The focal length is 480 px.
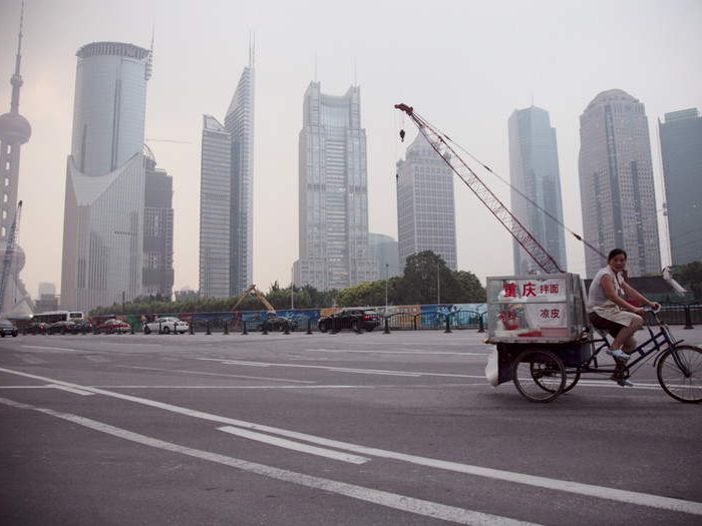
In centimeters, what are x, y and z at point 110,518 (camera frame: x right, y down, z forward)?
(-143, 152, 286)

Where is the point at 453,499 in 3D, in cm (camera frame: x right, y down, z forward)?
(64, 147, 295)

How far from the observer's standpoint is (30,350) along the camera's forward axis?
19.2 metres

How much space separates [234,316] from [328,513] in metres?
44.3

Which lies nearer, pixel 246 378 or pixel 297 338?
pixel 246 378

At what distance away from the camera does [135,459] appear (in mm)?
4029

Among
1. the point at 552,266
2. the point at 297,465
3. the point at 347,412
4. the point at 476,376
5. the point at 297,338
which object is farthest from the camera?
the point at 552,266

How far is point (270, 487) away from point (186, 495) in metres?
0.55

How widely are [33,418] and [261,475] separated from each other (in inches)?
152

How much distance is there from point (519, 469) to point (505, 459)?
0.26 metres

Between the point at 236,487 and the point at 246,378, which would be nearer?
the point at 236,487

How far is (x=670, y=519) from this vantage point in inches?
102

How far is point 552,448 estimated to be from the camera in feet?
13.1

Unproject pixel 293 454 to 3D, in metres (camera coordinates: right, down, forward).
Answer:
(-0.48, 1.61, 4.02)

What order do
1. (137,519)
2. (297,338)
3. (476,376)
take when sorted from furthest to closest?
(297,338) → (476,376) → (137,519)

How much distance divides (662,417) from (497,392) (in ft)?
7.28

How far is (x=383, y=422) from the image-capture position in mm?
5107

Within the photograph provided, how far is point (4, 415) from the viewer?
600cm

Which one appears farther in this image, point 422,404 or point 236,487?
point 422,404

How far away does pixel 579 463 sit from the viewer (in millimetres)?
3597

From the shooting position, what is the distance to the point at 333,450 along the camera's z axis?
410cm

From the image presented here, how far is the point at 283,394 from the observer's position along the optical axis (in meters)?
7.06

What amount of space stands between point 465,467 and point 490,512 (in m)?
0.82
